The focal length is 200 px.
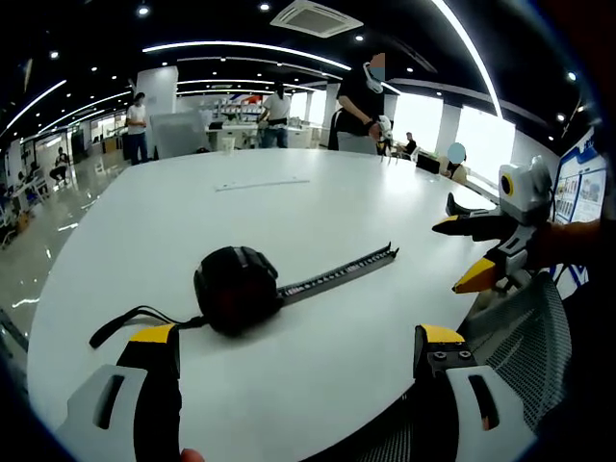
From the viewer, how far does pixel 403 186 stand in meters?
0.818

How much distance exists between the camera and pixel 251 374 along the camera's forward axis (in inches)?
6.34

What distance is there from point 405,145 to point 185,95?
22.053 ft

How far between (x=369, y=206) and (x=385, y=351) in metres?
0.423

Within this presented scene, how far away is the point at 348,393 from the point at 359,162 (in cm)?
116.3

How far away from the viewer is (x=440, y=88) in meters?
3.219

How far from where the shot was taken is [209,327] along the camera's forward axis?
19.5 cm

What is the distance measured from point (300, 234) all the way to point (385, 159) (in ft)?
4.483

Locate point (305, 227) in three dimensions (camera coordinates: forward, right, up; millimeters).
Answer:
(406, 3, 15)

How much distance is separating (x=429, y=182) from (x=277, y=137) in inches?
95.03

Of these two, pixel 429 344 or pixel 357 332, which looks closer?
pixel 429 344

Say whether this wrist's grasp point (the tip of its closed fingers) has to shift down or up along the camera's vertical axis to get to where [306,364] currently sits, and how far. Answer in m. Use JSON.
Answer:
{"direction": "down", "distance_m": 0.075}

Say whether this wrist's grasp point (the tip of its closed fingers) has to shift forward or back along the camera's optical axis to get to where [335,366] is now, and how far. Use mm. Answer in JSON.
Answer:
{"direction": "forward", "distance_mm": 64}

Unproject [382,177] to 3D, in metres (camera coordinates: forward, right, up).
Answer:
(0.888, 0.372, 0.273)

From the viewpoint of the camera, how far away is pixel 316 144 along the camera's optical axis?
5.621 m

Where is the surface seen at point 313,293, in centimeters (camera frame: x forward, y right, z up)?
(25.8, 1.2, -7.6)

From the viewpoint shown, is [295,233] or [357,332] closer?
[357,332]

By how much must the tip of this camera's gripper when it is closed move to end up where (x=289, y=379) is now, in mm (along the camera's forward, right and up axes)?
(47, -18, -83)

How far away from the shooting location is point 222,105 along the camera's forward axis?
4669 mm

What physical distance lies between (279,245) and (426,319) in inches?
10.40

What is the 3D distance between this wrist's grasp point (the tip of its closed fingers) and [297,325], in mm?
115

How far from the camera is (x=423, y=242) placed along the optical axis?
0.418 m

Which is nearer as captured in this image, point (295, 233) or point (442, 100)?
point (295, 233)

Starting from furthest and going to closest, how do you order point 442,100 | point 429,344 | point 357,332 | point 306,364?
point 442,100, point 357,332, point 306,364, point 429,344

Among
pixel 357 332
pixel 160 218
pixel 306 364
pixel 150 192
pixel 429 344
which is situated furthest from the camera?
pixel 150 192

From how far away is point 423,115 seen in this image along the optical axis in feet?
14.126

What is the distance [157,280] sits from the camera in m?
0.236
